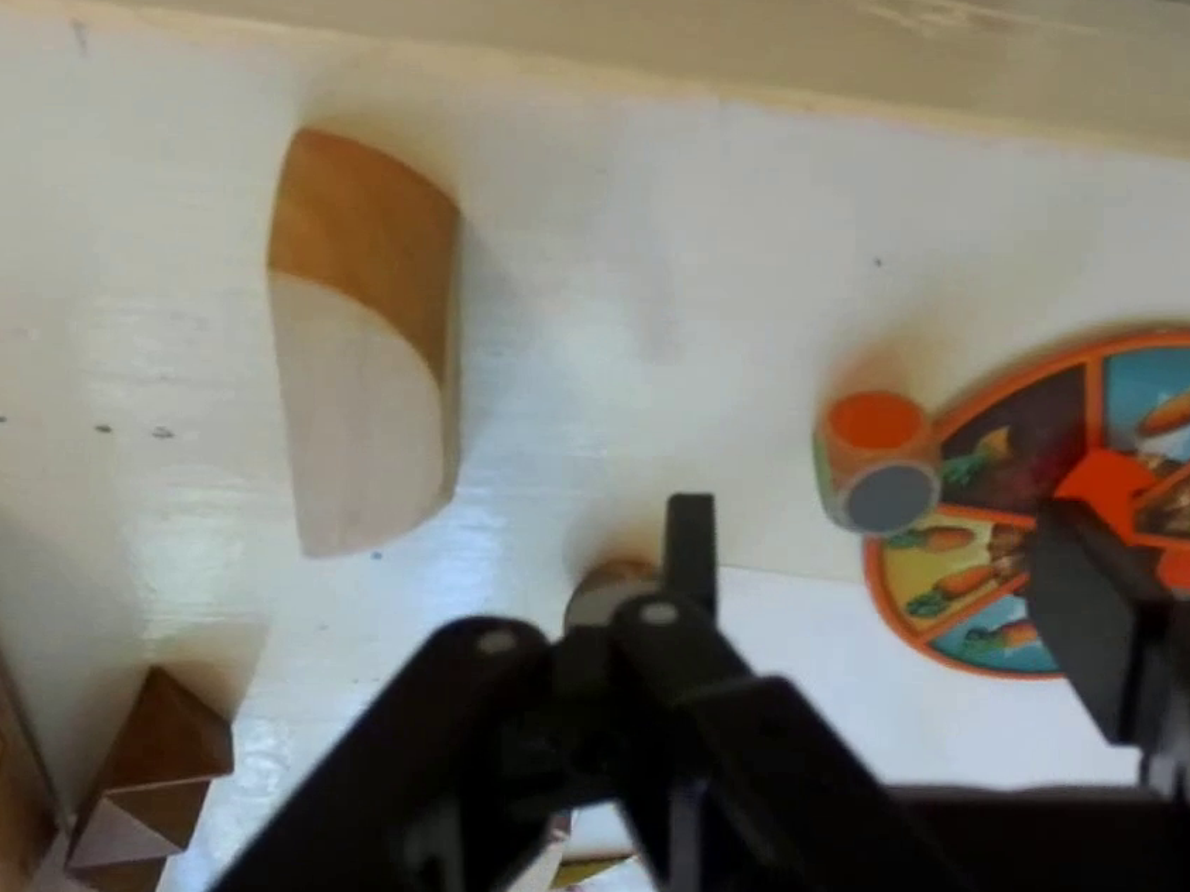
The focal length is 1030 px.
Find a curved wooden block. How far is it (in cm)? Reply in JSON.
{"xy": [364, 216], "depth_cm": 14.6}
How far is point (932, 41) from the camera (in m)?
0.192
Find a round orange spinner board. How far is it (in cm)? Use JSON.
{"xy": [1161, 414], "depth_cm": 19.6}
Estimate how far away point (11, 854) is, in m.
0.214
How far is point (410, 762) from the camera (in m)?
0.096
